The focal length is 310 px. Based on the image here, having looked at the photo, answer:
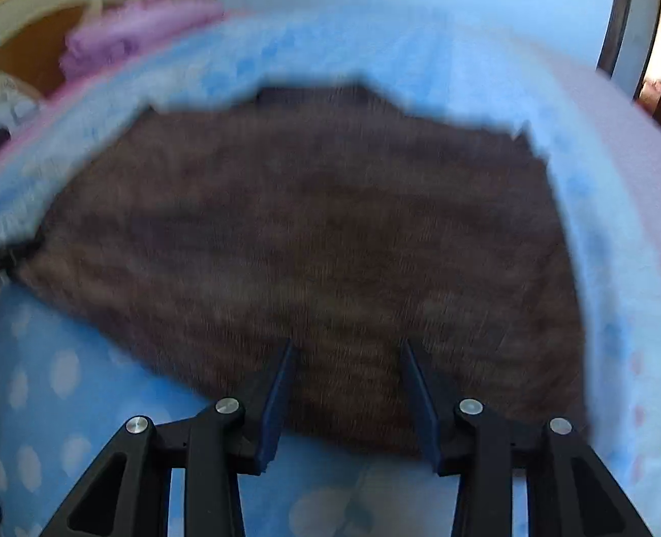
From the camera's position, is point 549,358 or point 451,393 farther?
point 549,358

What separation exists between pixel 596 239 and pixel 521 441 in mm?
172

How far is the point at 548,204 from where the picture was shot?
0.16 meters

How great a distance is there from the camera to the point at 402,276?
137mm

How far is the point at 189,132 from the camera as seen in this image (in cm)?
23.5

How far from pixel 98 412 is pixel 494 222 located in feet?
0.74

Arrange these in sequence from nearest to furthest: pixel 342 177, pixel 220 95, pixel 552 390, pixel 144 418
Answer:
1. pixel 144 418
2. pixel 552 390
3. pixel 342 177
4. pixel 220 95

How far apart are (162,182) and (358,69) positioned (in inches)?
10.42

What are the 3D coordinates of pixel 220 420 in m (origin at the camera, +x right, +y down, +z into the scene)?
(-0.028, 0.039, 0.068)

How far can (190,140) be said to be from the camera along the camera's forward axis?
0.22 m

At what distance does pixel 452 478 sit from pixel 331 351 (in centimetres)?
7.0

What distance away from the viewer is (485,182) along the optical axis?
0.560ft

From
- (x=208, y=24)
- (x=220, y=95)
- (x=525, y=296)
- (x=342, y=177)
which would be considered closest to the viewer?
(x=525, y=296)

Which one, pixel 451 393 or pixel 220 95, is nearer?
pixel 451 393

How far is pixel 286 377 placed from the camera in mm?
97

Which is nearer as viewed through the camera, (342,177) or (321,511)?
(321,511)

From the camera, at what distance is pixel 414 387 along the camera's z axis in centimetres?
9.1

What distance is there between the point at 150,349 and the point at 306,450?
3.23 inches

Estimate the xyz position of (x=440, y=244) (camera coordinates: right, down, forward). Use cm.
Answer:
(5.4, -1.2, 14.6)

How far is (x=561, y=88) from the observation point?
34.7cm

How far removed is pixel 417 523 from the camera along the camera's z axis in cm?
8.0

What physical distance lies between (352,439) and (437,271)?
0.08 m

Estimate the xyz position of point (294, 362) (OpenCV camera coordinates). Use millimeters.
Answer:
(-13, 34, 109)
